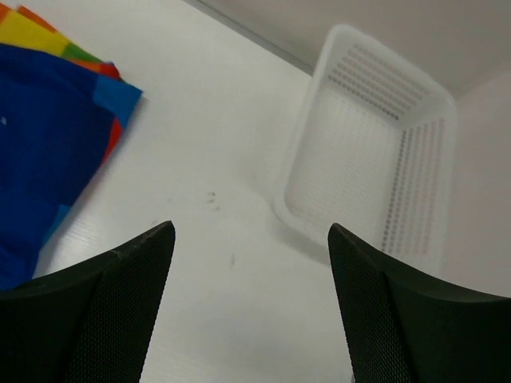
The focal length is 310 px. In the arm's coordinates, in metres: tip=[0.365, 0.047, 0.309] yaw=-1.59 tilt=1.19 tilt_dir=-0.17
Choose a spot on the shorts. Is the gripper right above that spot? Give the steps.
Shorts: at (48, 152)
Spot straight below the gripper: (181, 263)
Gap right in the picture: about -0.160 m
Gap up in the picture: about 0.115 m
Picture right, in the arm's axes = (cos(yaw), sin(yaw)) = (cos(-1.59), sin(-1.59)) = (-0.019, -1.000)
Picture up, in the arm's axes = (-sin(yaw), cos(yaw)) = (1.000, -0.019)
Move = gap right * picture right + gap up * picture up = -0.160 * (-0.019, -1.000) + 0.115 * (1.000, -0.019) = (0.118, 0.158) m
Goal = tip + move = (0.365, 0.047) + (0.118, 0.158) = (0.483, 0.205) m
Distance to move = sqrt(0.118^2 + 0.158^2) = 0.197 m
Lined up (within 0.02 m)? 0.197 >= 0.02, so no
